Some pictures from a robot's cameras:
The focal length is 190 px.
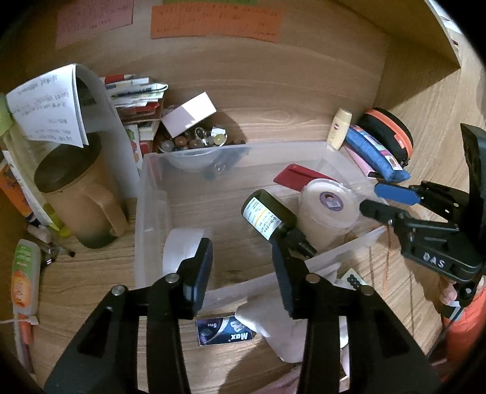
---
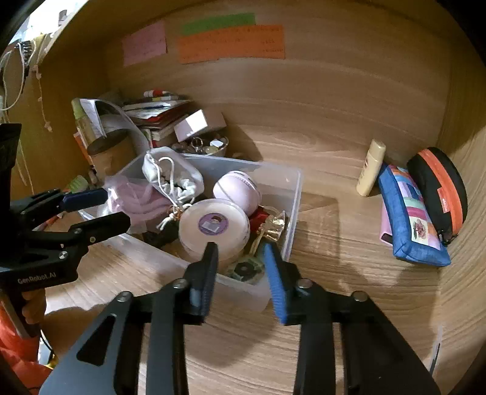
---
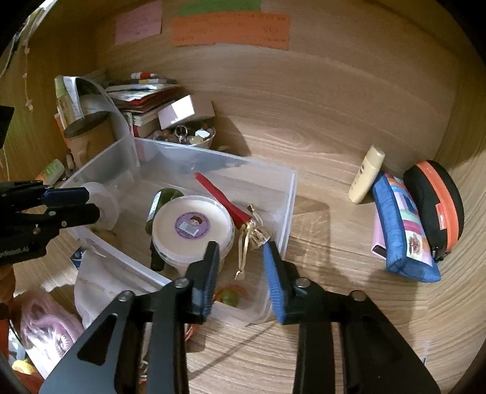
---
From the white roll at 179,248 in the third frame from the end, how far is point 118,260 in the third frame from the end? 11.7 centimetres
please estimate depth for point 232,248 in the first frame 20.5 centimetres
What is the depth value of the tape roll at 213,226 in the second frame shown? 17.6 centimetres
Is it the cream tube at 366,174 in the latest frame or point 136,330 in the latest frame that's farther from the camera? the cream tube at 366,174 in the latest frame
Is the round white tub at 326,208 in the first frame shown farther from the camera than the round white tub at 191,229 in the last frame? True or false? true
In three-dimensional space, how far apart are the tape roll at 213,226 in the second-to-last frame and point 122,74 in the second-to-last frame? 47.8 centimetres
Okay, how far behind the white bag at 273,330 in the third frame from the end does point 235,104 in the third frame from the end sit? 19.3 centimetres
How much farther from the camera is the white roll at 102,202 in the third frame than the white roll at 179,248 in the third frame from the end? 5.3 centimetres
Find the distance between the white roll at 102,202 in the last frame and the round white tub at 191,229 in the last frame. 12.8 centimetres
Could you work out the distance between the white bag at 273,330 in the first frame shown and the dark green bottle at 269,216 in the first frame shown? 11.1 centimetres
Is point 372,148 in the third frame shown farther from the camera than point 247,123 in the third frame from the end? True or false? false
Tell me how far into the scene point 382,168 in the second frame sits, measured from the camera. 25.3 centimetres
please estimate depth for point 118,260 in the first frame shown 17.3 centimetres
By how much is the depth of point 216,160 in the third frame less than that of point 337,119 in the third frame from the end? 12.7 centimetres
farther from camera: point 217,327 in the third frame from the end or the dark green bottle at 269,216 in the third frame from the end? the dark green bottle at 269,216 in the third frame from the end
